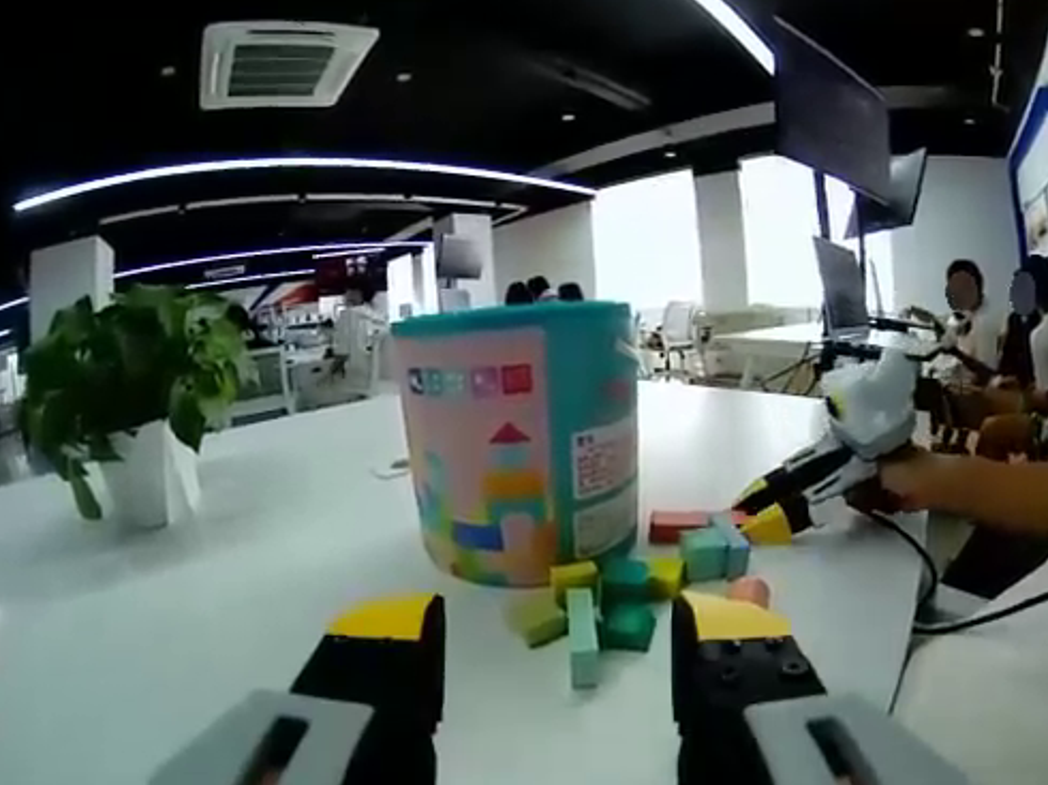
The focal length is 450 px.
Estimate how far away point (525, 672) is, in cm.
23.1
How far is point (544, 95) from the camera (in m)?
3.321
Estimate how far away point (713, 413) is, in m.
0.786
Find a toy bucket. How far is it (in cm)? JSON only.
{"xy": [520, 394], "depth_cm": 28.8}
